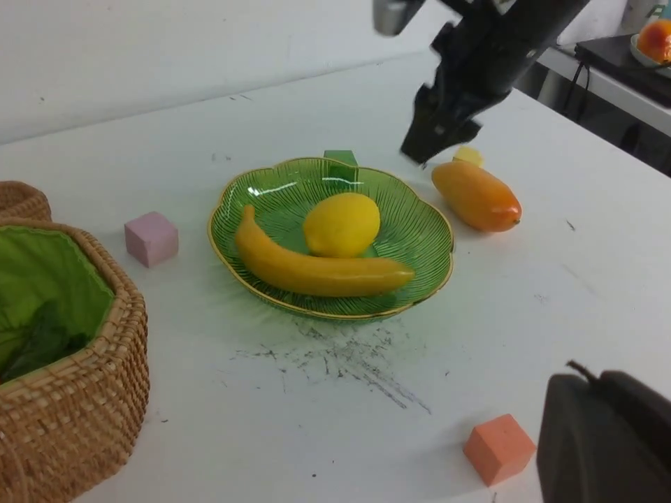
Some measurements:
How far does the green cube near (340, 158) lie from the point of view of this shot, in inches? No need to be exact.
29 in
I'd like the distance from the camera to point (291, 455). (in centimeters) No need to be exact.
48 cm
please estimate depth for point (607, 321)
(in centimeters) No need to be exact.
65 cm
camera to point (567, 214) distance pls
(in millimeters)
799 mm
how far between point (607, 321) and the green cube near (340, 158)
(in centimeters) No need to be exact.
34 cm
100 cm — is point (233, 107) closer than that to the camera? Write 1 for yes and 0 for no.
1
